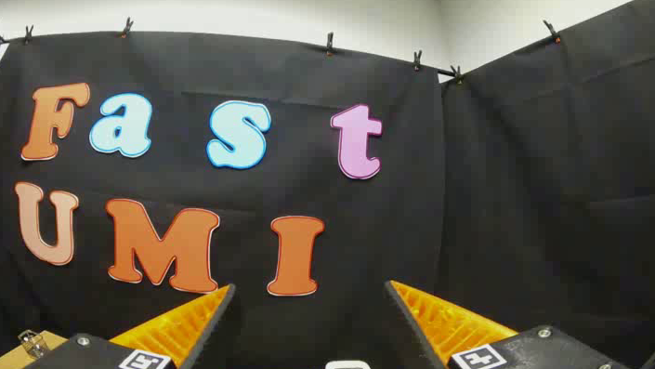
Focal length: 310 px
Q: the depth at the point at (320, 97)? Reply in plain English.
A: 98.2 cm from the camera.
Q: depth from camera for the point at (516, 164)
Reply in plain English.
A: Estimated at 84.8 cm.
Q: how far between the point at (320, 97) and the point at (297, 309)
Reply in plain English.
A: Somewhere around 81.1 cm.
Q: How far off is the point at (491, 263) from whoever took this picture? Reply in plain English.
A: Somewhere near 86.0 cm.
Q: distance from camera to the point at (438, 11)? Reply in plain English.
A: That's 261.5 cm.
Q: does the point at (297, 309) sit further than 200 cm away from the lens
(yes/no)
A: no
Q: For this image, determine the depth of the point at (294, 5). Reply in plain English.
A: Maybe 190.9 cm.
